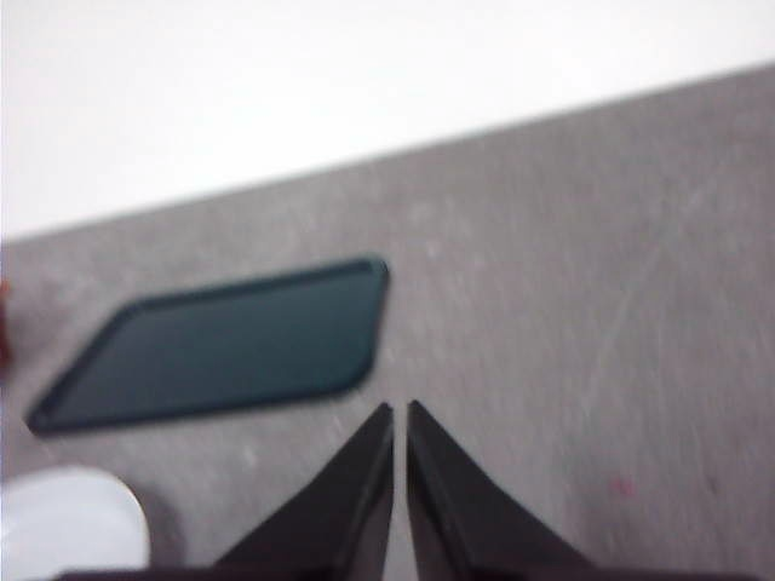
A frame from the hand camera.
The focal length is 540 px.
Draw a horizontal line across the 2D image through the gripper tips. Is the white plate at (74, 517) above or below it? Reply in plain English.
In the 2D image, the white plate at (74, 517) is below the gripper tips.
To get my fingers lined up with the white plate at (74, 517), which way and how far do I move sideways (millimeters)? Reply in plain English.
For the fingers to line up with the white plate at (74, 517), the hand should shift 184 mm left.
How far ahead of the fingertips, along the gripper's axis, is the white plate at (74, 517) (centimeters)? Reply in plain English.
The white plate at (74, 517) lies ahead of the gripper tips, along the gripper axis, by 13.9 cm.
